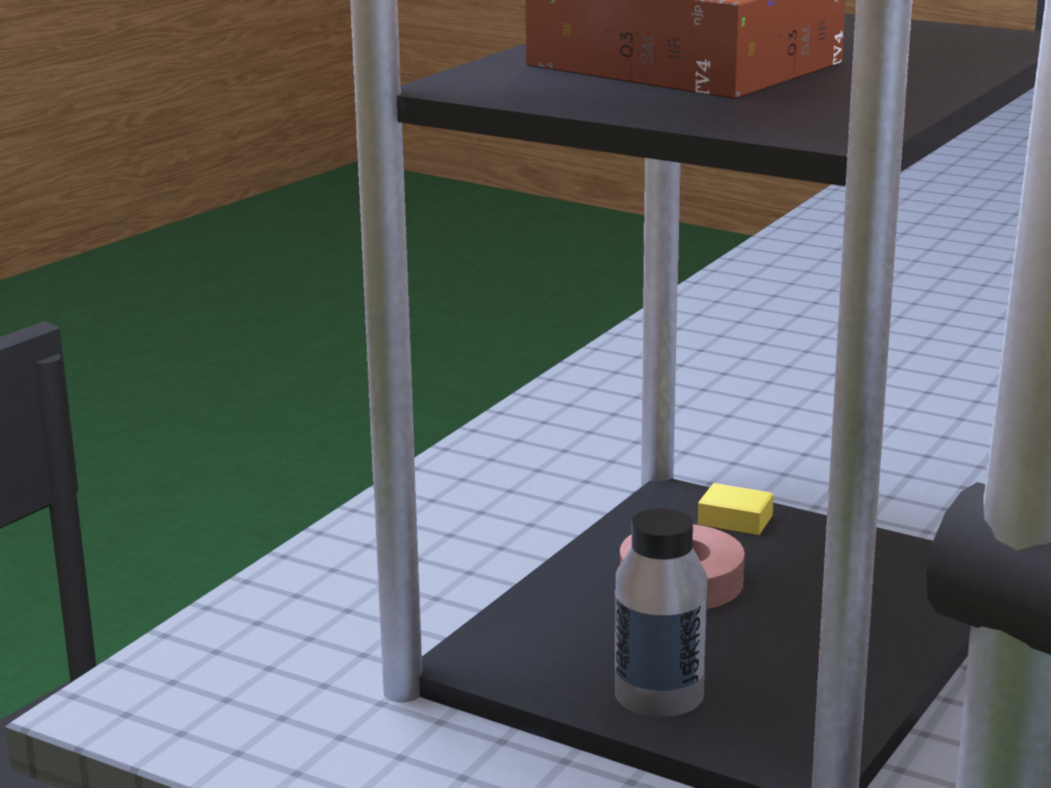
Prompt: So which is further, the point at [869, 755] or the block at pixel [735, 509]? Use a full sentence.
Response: From the camera's viewpoint, the farther of the point at [869, 755] and the block at pixel [735, 509] is the block at pixel [735, 509].

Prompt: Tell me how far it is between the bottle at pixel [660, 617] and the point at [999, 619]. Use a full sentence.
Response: The distance separating the bottle at pixel [660, 617] and the point at [999, 619] is roughly 24.3 cm.

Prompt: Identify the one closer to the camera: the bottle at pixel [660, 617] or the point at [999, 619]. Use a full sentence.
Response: Comparing how far the bottle at pixel [660, 617] and the point at [999, 619] are from the camera, the nearer is the point at [999, 619].

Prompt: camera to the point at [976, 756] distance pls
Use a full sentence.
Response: The z-distance from the camera to the point at [976, 756] is 70.4 cm.

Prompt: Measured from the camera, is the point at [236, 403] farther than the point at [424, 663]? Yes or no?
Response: yes

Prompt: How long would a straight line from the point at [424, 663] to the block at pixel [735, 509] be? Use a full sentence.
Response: The straight-line distance between the point at [424, 663] and the block at pixel [735, 509] is 23.2 cm.

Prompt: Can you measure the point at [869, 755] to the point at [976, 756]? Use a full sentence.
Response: The real-world distance between the point at [869, 755] and the point at [976, 756] is approximately 17.5 cm.

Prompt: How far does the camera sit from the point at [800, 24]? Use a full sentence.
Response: The range from the camera to the point at [800, 24] is 84.5 cm.

